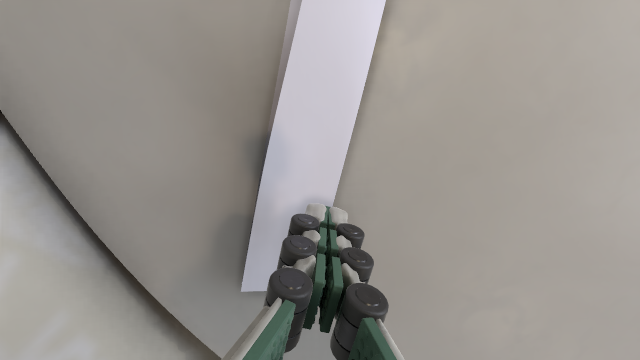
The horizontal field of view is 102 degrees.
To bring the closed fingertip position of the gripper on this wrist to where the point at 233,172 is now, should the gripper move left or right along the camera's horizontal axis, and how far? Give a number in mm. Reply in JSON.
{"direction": "left", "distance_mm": 65}

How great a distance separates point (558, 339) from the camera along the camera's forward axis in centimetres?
22.8

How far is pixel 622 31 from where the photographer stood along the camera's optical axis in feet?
0.523

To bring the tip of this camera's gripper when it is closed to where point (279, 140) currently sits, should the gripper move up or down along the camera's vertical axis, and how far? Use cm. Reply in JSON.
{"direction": "up", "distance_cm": 5.5}

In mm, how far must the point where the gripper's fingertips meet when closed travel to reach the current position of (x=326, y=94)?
82

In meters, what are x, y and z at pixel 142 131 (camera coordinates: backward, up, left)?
(-0.182, 0.034, 0.124)

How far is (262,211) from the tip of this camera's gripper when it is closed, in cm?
5.2

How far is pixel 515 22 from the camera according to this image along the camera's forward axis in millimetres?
159

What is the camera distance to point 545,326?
22.4 centimetres

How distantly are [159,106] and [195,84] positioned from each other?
0.099ft

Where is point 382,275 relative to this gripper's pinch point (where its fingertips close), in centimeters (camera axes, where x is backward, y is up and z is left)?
(-6.6, -4.7, -4.9)

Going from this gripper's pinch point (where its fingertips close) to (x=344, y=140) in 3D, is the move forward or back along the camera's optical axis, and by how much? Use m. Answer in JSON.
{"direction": "forward", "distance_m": 0.030}

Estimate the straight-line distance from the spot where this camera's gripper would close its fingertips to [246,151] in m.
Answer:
0.084

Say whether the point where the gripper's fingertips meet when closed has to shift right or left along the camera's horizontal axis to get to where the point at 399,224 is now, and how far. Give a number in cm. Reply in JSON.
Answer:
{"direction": "right", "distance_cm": 5.9}

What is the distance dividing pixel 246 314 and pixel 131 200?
13.2 cm

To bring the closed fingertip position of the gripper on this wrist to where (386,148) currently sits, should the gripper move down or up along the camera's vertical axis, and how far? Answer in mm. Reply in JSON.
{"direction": "up", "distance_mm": 53}

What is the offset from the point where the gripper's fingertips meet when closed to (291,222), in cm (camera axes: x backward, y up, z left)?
(1.7, 1.0, 1.6)

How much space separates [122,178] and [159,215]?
37 millimetres

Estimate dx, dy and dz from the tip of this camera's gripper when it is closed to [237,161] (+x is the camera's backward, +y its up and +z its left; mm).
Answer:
(-41, 44, 61)

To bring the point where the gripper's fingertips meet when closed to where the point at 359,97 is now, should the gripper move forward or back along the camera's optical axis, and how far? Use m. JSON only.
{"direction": "forward", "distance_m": 0.022}
